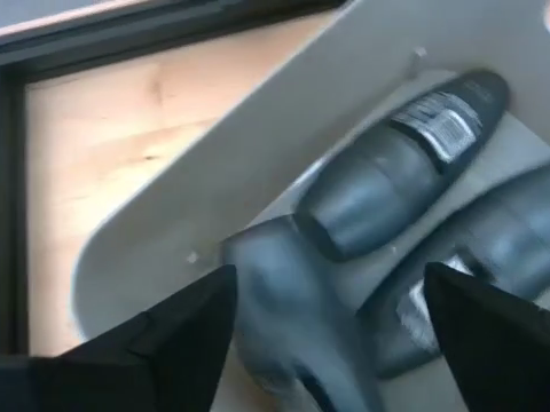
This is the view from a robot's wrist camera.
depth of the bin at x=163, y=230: 5 in
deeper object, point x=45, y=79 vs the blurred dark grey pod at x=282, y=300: point x=45, y=79
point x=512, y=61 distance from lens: 6 in
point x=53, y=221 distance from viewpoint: 8 in
